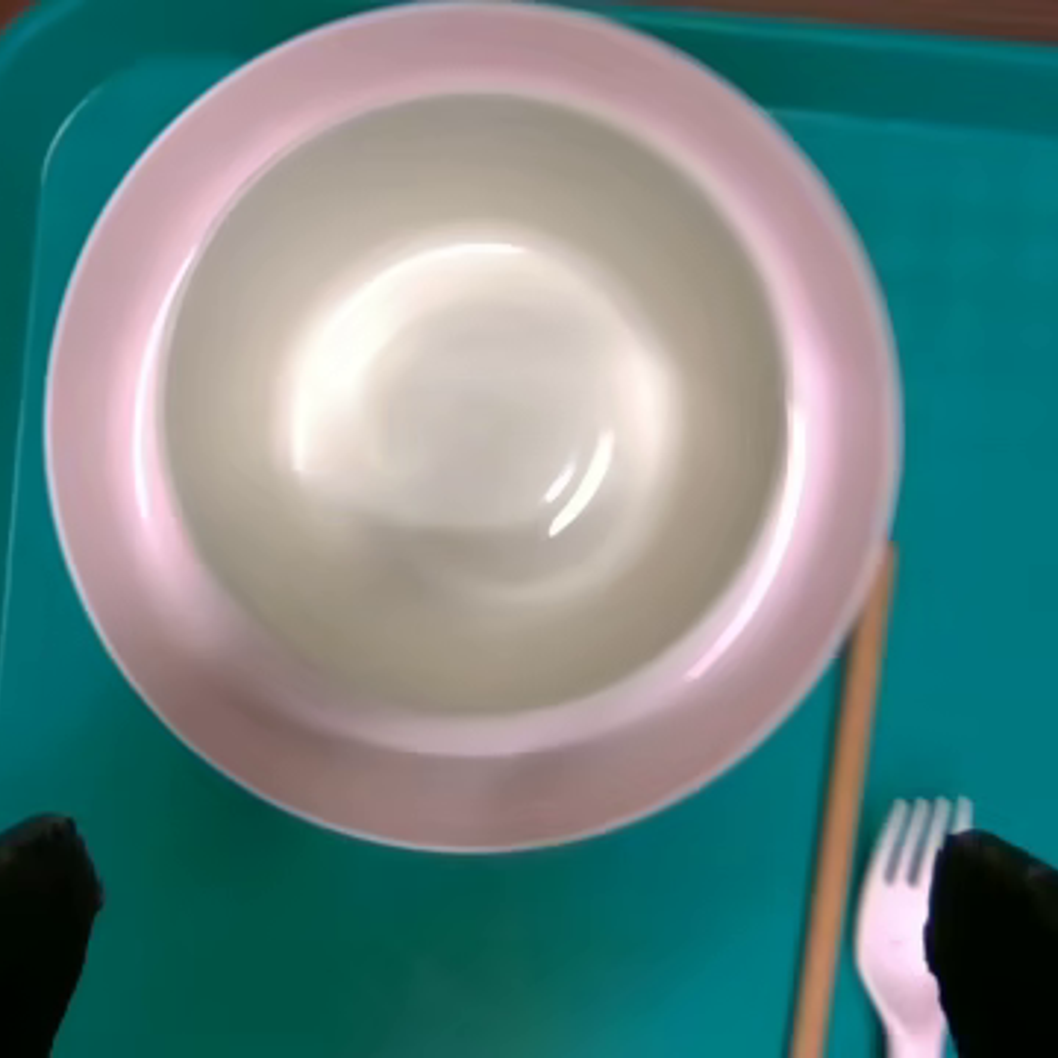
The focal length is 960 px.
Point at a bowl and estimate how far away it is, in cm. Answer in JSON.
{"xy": [474, 407], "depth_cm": 22.4}
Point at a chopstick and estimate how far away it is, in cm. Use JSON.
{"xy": [868, 642], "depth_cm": 22.5}
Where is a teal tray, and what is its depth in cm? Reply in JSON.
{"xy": [1035, 180], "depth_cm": 23.1}
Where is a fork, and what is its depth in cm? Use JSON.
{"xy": [894, 897], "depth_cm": 22.3}
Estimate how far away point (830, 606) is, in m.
0.212
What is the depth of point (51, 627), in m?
0.227
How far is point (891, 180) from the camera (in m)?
0.231
